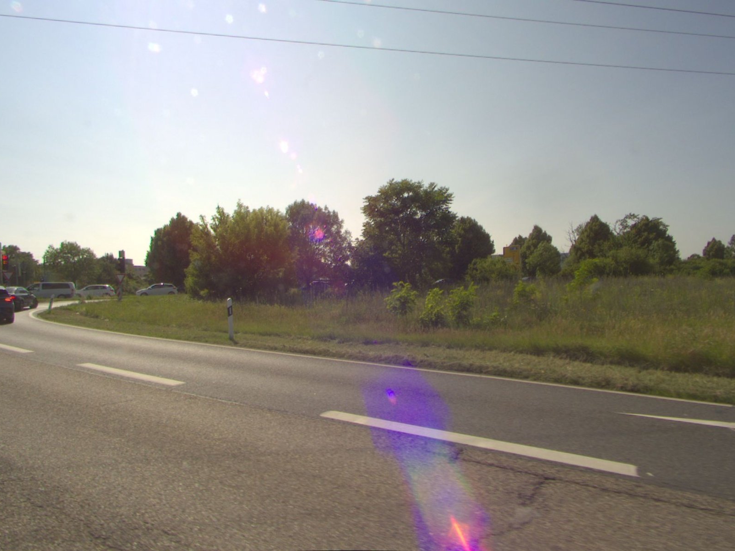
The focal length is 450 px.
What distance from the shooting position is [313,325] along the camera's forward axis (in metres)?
14.8

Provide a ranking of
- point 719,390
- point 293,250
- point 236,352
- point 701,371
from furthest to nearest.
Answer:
point 293,250
point 236,352
point 701,371
point 719,390

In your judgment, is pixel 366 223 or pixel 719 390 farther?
pixel 366 223

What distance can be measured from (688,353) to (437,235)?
2896 cm

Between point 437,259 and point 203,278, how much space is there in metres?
19.1

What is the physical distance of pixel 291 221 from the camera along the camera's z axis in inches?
1538

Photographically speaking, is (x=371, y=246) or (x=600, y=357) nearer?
(x=600, y=357)

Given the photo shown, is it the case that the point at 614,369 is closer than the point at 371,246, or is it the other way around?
the point at 614,369

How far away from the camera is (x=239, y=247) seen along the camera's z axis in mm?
31652

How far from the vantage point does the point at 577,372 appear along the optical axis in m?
8.00

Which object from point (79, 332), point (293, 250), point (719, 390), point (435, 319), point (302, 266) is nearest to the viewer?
point (719, 390)

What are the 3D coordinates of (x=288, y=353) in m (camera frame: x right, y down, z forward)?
(-1.79, 1.69, 10.03)

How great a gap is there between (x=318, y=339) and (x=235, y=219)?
20.8 meters

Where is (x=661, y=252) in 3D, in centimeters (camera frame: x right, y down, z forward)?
(3853, -290, 6103)

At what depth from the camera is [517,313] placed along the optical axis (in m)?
13.5

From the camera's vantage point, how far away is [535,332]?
10413mm

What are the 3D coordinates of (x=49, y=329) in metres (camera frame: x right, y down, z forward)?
(-10.86, 1.76, 14.88)

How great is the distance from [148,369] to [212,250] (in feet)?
88.9

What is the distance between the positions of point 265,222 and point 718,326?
28.5 metres

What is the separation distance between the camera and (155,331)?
1425 centimetres

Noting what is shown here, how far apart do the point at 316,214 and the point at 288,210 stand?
8.31ft

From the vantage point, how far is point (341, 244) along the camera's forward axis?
3952 centimetres

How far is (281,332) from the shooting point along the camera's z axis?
45.0 ft
